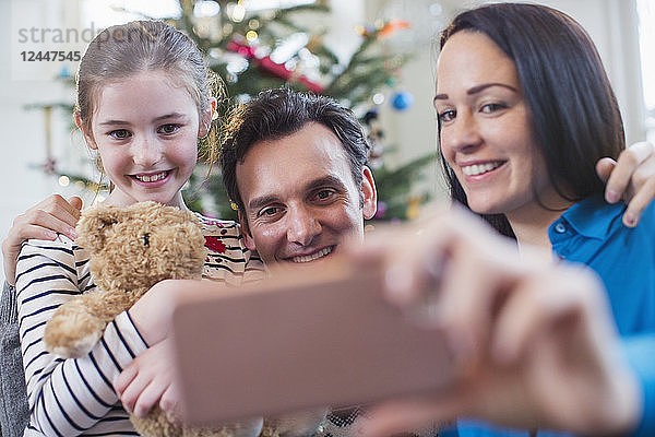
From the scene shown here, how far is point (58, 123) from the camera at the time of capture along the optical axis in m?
3.57

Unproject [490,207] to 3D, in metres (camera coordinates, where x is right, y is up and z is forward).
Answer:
(0.20, 0.01, 0.87)

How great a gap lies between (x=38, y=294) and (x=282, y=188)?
40 centimetres

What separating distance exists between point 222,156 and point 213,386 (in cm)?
83

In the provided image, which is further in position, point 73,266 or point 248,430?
point 73,266

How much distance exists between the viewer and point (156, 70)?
1109mm

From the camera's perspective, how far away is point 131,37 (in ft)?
3.84

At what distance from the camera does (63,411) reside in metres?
0.84

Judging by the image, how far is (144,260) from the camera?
2.91 ft

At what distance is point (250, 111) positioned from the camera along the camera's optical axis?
1.24m

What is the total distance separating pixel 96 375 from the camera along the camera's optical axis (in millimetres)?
831

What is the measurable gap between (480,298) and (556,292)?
46 mm

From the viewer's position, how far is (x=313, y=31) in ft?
8.98

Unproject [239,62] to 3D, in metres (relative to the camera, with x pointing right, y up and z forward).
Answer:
(-0.30, 0.53, 2.36)

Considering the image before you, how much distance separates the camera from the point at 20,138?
346cm

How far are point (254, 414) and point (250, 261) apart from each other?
703mm

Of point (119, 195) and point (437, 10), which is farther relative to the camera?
point (437, 10)

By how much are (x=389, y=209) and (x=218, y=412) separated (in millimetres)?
2180

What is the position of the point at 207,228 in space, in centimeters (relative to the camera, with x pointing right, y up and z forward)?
(-21, -2, 120)

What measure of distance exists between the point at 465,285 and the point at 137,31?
93 centimetres

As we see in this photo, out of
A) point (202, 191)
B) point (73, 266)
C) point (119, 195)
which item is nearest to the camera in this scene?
point (73, 266)

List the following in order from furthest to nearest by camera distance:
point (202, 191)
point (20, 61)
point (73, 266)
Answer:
point (20, 61), point (202, 191), point (73, 266)

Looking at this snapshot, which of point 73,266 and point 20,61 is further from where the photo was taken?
point 20,61
